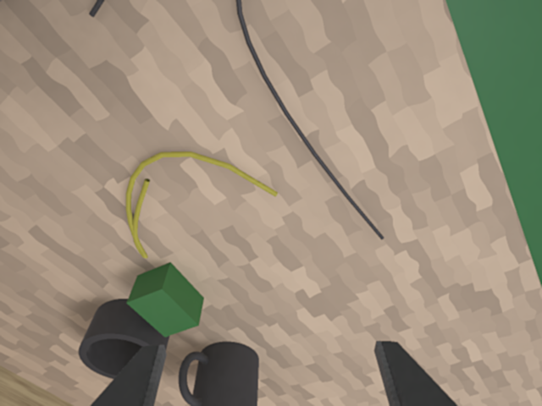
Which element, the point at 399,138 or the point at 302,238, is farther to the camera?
the point at 302,238

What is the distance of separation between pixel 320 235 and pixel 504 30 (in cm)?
97.2

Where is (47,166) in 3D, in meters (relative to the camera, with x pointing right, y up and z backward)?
(-0.201, 0.033, -0.344)

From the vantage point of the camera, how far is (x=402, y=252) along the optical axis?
401mm

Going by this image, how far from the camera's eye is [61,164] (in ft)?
1.123

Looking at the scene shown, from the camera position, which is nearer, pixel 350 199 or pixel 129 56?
pixel 129 56

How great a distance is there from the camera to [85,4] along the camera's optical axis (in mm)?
267

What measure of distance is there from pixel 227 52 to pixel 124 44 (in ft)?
0.250

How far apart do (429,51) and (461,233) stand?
191 mm

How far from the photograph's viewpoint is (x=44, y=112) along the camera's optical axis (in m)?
0.314

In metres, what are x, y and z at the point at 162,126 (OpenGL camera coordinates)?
(-0.091, 0.064, -0.320)

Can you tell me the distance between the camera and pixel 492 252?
1.310 ft

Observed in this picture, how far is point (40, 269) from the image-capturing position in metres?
0.420

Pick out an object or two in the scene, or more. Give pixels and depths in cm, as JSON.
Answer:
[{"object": "mug", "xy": [222, 375], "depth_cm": 45.6}, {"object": "block", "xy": [166, 299], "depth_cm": 39.0}]

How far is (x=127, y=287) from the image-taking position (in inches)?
17.16

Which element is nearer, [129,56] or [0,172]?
[129,56]

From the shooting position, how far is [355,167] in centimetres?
34.1

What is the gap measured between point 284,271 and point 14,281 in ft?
1.003
